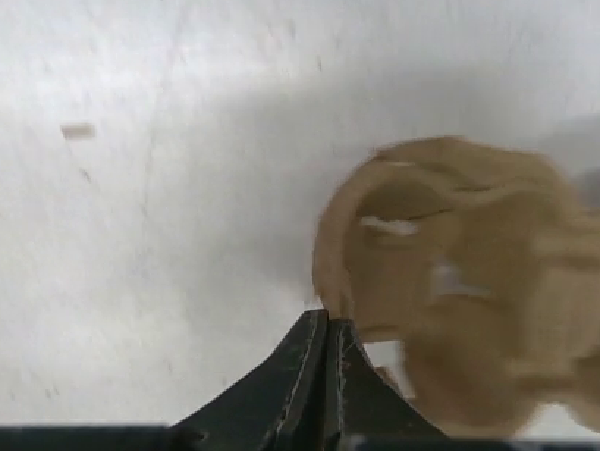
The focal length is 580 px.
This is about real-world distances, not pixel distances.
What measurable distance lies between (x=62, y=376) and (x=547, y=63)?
0.790ft

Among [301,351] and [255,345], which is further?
[255,345]

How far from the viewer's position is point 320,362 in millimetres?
107

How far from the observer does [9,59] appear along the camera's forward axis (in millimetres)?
222

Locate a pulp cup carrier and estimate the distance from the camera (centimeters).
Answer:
[547, 298], 18.8 centimeters

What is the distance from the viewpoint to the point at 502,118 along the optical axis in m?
0.238

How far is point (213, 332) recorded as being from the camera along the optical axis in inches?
9.72

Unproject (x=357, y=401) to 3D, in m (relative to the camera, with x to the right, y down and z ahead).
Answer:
(0.009, 0.027, 0.086)

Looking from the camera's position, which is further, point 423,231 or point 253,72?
point 253,72

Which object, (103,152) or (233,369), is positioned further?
(233,369)

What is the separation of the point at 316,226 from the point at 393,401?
157 mm

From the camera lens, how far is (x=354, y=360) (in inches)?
4.16

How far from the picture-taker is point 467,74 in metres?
0.234

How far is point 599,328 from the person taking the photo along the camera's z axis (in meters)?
0.193

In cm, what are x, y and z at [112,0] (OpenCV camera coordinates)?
(-6.8, -8.1, 22.0)

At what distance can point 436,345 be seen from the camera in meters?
0.200

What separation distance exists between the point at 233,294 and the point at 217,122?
0.230ft

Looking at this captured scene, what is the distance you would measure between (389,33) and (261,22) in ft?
0.163
